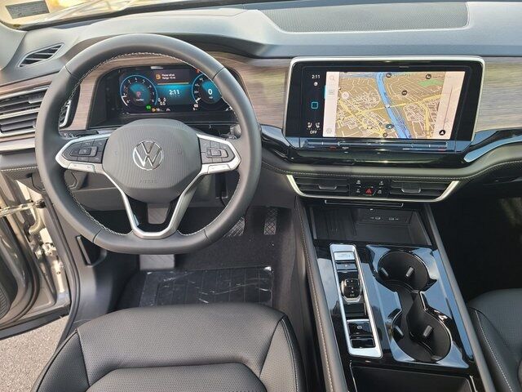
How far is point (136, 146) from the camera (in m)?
0.596
